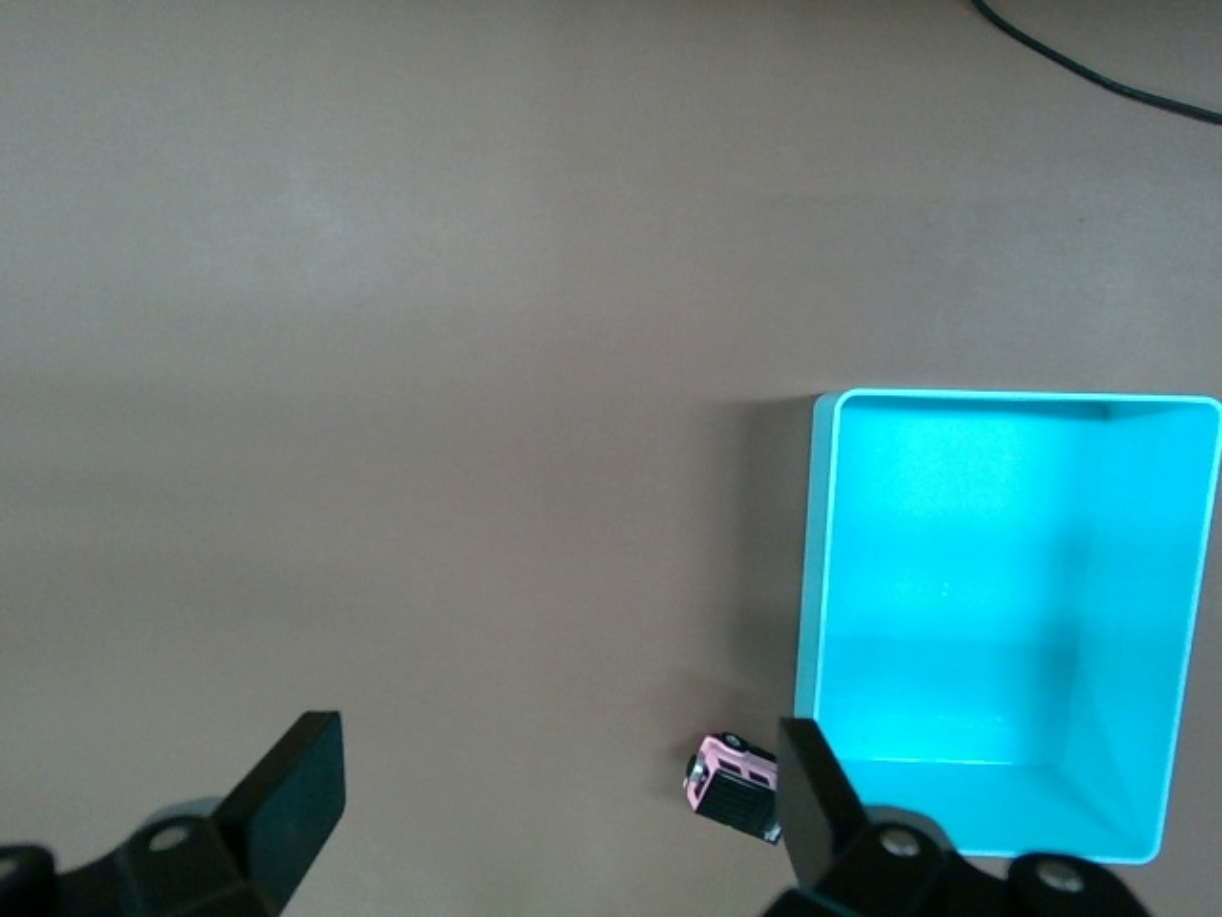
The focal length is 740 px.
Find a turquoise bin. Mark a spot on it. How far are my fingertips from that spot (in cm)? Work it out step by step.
Where the fingertips would meet: at (567, 730), depth: about 16.4 cm
Turquoise bin: at (1007, 539), depth: about 56.1 cm
Forward = object depth - fingertip depth = 56.1 - 16.4 = 39.7 cm
Right of the fingertips: about 30.9 cm
Down from the fingertips: about 0.0 cm
Distance = sqrt(forward^2 + right^2 + down^2) = sqrt(39.7^2 + 30.9^2 + 0.0^2) = 50.3 cm
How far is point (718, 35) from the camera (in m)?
0.511
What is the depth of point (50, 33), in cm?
52.8
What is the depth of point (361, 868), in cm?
63.9
